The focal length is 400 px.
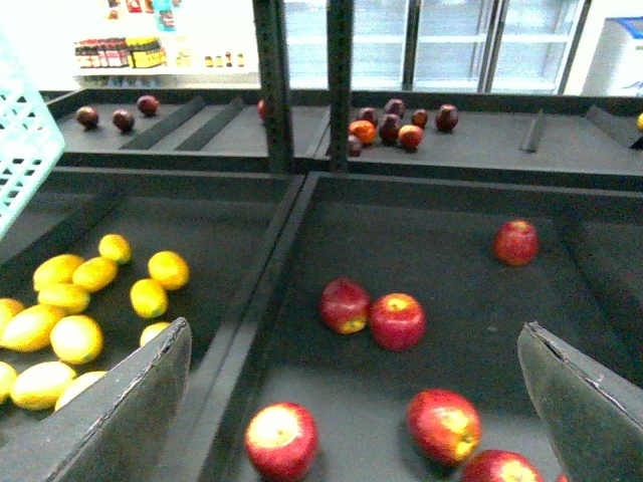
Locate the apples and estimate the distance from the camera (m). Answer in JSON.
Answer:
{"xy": [396, 321], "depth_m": 0.576}

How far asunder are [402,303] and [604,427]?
20.89 inches

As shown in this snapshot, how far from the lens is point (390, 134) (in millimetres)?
1244

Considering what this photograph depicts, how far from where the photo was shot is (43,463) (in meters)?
0.06

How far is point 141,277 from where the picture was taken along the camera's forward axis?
78.1 cm

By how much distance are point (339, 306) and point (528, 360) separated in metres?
0.52

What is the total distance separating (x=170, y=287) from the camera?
71.6 cm

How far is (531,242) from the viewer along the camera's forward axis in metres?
0.75

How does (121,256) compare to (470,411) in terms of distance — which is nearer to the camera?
(470,411)

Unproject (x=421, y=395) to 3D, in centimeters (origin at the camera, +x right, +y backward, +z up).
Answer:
(11.8, -47.5, -17.8)

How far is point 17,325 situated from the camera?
0.60 m

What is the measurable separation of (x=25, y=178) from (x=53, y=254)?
1.280ft

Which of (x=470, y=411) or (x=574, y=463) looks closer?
(x=574, y=463)

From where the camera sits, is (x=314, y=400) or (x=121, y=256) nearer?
(x=314, y=400)

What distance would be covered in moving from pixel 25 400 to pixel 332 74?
2.546 ft

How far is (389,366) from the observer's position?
0.58 meters

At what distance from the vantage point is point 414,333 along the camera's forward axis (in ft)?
1.89

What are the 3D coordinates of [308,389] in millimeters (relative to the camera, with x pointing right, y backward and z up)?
(-18, -554, -199)
